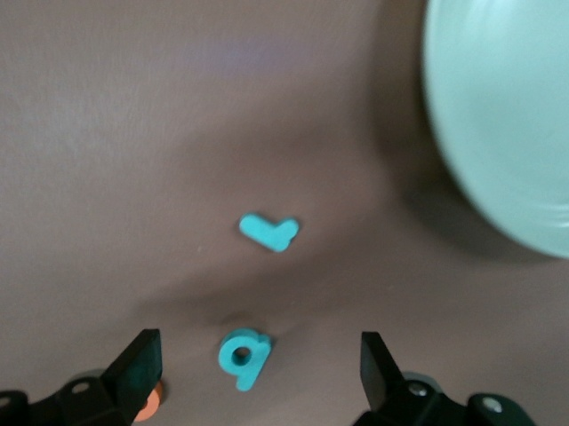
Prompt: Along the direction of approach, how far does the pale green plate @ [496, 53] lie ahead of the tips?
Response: 6 mm

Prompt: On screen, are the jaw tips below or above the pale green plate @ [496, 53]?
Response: below

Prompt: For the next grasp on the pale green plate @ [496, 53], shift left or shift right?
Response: right

